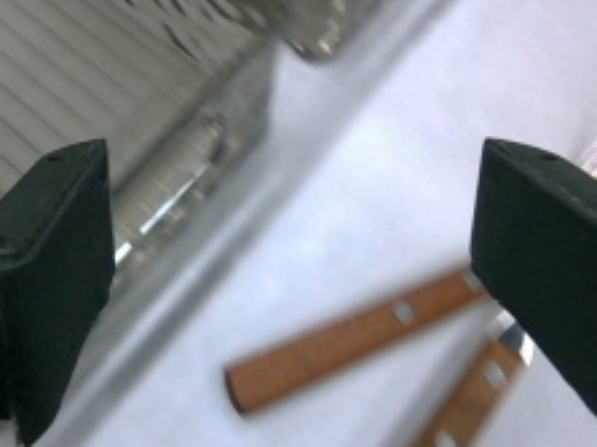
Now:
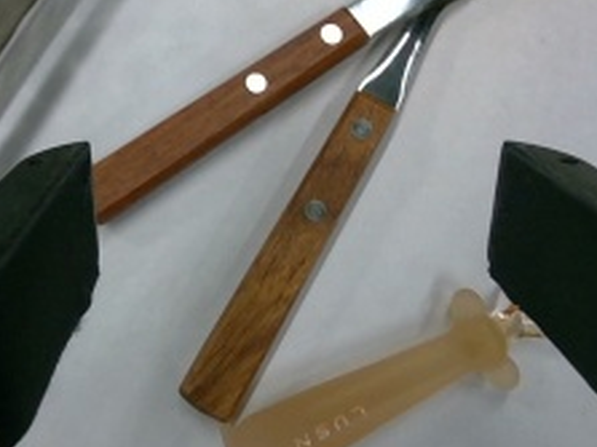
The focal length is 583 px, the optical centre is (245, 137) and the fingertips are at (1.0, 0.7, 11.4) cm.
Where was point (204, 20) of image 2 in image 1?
[355, 237]
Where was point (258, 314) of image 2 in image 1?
out of view
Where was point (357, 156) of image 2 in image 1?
[486, 399]
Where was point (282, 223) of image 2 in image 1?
out of view
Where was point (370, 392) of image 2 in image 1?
out of view
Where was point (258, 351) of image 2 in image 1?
out of view
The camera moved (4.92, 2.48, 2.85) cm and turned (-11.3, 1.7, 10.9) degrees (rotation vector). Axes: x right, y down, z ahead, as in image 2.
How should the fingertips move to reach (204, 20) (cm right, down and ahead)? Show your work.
Same point in image 1: (355, 237)
Lens distortion: small
Corrected for the turn = (355, 237) rotated by (11.3, -1.7, -10.9) degrees = (342, 101)
Parallax in x = 342 - 204 = 138 px
Pixels from centre = 342 - 245 = 97 px
Depth = (focal length * move right - pixels from centre * move ahead) / parallax = (583 * 4.92 - 97 * 2.85) / 138 = (2868.36 - 276.45) / 138 = 2591.91 / 138 = 18.8 cm
Right of the camera = (x - centre x) * depth / focal length = (204 - 245) * 18.8 / 583 = -1.3 cm
Down from the camera = (y - centre y) * depth / focal length = (20 - 137) * 18.8 / 583 = -3.8 cm
From the fingertips = (right, down, depth) - fingertips = (-1.3, -3.8, 18.8) - (1.0, 0.7, 11.4) = (-2.3, -4.5, 7.4) cm
Between the fingers? no
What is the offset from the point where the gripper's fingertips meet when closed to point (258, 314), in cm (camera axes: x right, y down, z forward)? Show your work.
Same point in image 1: out of view, so can't triangulate
Estimated depth: about 15.6 cm
Right of the camera = (x - centre x) * depth / focal length = (258 - 245) * 15.6 / 583 = 0.3 cm
Down from the camera = (y - centre y) * depth / focal length = (314 - 137) * 15.6 / 583 = 4.7 cm
From the fingertips = (right, down, depth) - fingertips = (0.3, 4.7, 15.6) - (1.0, 0.7, 11.4) = (-0.7, 4.0, 4.2) cm
Between the fingers? no
